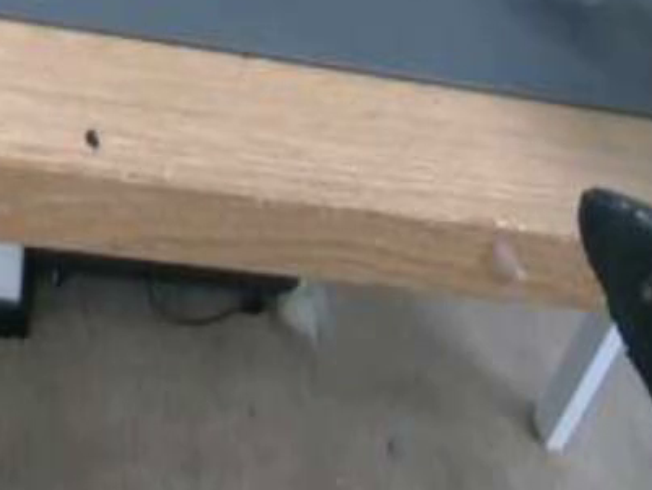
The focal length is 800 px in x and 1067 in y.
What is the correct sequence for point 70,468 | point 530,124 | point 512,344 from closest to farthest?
point 530,124, point 70,468, point 512,344

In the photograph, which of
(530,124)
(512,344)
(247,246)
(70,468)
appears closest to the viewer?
(247,246)

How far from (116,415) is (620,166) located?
2.990 ft

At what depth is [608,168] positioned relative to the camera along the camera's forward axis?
0.27m

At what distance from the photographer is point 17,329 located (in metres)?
1.09

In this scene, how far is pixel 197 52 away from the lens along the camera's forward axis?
0.813 feet

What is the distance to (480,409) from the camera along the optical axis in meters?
1.29

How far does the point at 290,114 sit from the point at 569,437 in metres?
1.15

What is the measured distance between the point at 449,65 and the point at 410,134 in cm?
4.2

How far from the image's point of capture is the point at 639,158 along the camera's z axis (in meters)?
0.28

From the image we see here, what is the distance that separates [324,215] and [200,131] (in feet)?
0.13

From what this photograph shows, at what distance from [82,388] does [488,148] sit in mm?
930

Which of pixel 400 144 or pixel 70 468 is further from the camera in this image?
pixel 70 468

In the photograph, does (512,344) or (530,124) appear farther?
(512,344)

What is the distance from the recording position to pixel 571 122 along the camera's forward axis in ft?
0.93

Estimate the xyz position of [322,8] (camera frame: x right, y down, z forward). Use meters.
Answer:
(-0.002, -0.063, 0.286)

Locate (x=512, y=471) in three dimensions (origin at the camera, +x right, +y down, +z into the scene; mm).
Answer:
(264, 246, 1240)

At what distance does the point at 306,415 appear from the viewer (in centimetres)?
117.9

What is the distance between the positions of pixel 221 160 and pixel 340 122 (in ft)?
0.14

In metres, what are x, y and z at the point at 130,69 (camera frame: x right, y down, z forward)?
(-0.059, -0.040, 0.233)

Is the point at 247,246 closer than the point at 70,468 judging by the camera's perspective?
Yes

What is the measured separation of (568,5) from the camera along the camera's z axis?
0.34 m

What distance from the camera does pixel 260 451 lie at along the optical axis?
3.654 ft
